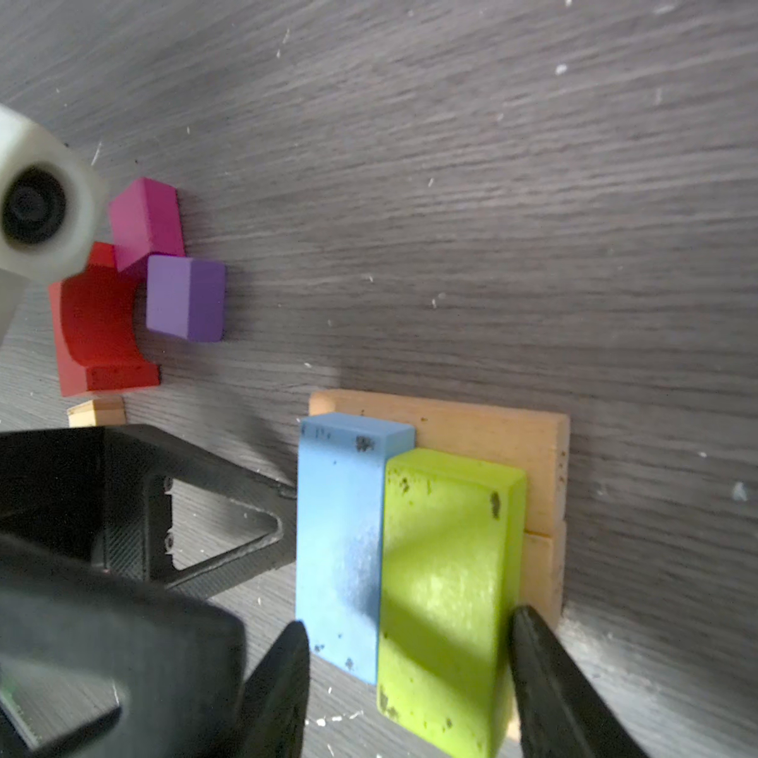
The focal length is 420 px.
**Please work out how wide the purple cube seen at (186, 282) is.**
1.3 inches

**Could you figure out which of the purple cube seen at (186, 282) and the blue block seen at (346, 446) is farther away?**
the purple cube

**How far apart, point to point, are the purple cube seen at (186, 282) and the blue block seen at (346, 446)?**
3.9 inches

